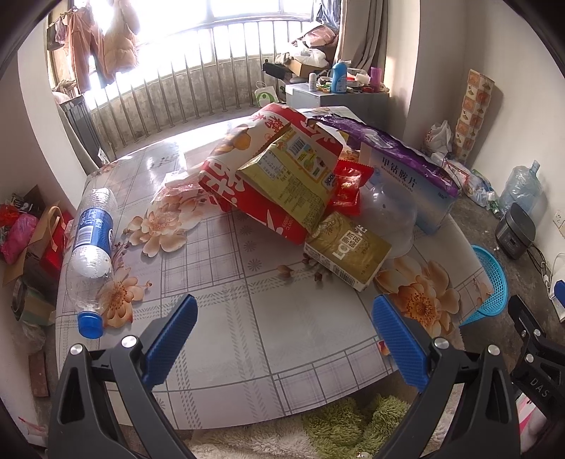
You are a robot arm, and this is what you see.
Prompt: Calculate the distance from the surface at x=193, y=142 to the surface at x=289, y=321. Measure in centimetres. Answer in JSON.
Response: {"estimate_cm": 42.3}

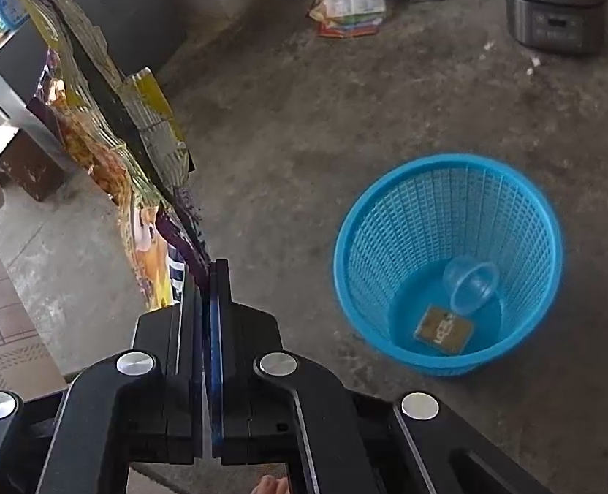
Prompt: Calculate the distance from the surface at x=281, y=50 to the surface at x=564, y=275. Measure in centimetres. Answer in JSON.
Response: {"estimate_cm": 86.5}

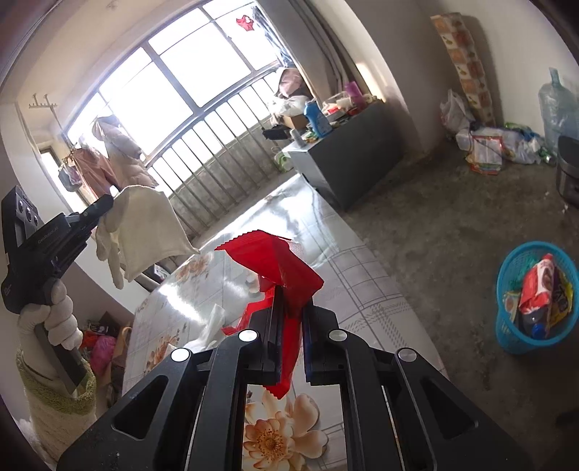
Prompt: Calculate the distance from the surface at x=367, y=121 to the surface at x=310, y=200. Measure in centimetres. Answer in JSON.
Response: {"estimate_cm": 88.0}

